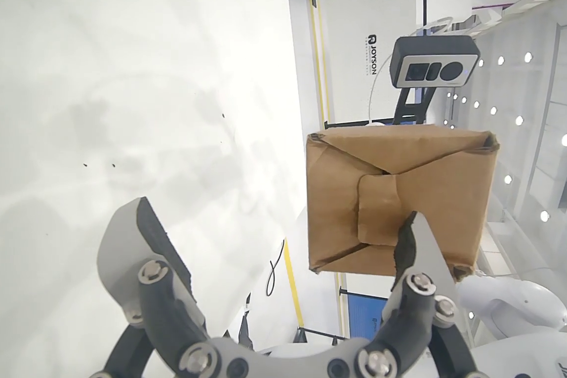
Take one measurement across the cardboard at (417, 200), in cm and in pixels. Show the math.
Physical span ≈ 8.7 cm
Edges: (307, 195), (487, 204)
Span in pixels = √((487 - 307)² + (204 - 195)²) = 180 px
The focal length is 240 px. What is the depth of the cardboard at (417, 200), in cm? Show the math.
Distance from the camera = focal length · physical span / span in pixels = 240 · 8.7 / 180 = 11.6 cm
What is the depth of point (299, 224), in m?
2.338
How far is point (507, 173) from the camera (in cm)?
530.7
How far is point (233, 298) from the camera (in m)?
0.429
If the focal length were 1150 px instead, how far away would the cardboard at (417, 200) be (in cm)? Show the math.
Distance from the camera = focal length · physical span / span in pixels = 1150 · 8.7 / 180 = 55.6 cm
